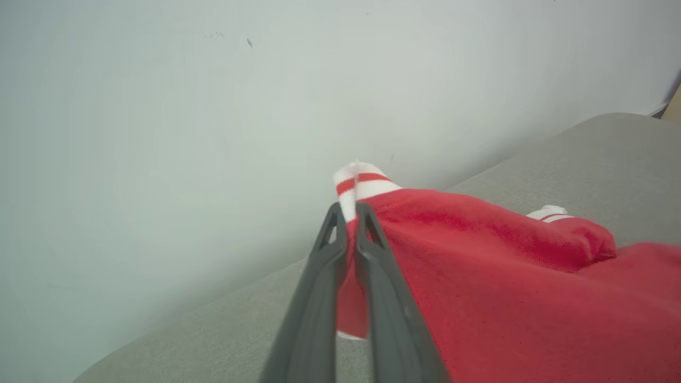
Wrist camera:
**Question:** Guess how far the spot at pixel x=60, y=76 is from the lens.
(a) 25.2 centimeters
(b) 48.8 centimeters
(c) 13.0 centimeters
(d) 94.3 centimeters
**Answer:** a

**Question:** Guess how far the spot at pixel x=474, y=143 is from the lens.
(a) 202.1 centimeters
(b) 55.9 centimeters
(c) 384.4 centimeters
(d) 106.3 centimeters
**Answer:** b

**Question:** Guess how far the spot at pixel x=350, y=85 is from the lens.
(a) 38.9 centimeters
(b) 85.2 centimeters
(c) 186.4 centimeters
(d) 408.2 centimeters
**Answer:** a

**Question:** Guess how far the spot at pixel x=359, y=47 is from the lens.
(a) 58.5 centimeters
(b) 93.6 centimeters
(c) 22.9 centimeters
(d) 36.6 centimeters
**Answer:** d

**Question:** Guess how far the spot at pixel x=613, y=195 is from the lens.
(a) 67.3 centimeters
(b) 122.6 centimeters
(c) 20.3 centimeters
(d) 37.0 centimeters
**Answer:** d

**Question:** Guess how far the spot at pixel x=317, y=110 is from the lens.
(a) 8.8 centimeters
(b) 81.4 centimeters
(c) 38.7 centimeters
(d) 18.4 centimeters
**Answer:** c

